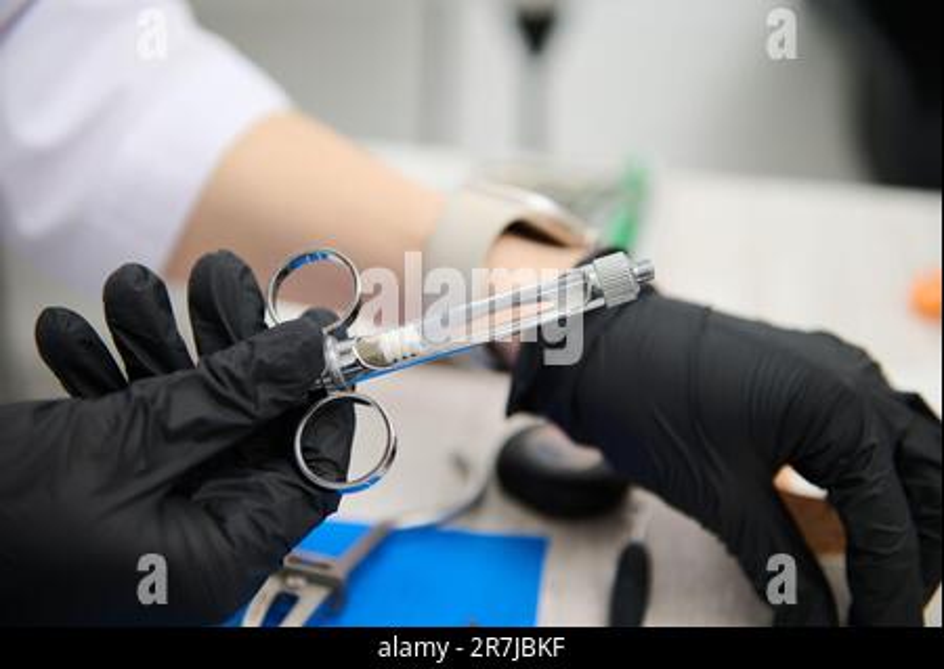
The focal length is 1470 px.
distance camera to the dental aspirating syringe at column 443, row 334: 40.5 cm
